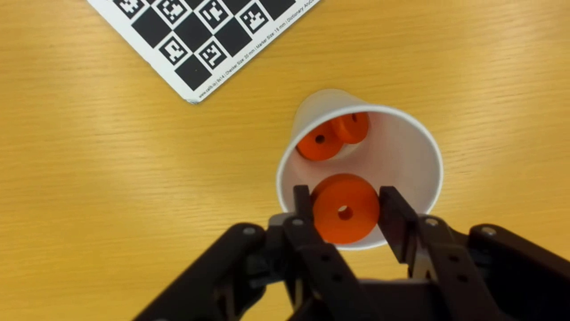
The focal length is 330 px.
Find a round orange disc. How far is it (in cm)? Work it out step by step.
Position in the image: (319, 145)
Opposite edges: (303, 156), (335, 134)
Size in pixels = √((335 - 303)² + (156 - 134)²) = 39 px
True size ≈ 3.0 cm
Depth = focal length × true size / size in pixels = 330 × 3.0 / 39 = 25.4 cm
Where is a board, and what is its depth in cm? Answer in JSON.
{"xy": [197, 37], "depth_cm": 23.4}
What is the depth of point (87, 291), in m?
0.343
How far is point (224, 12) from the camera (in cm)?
22.8
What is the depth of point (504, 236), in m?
0.116
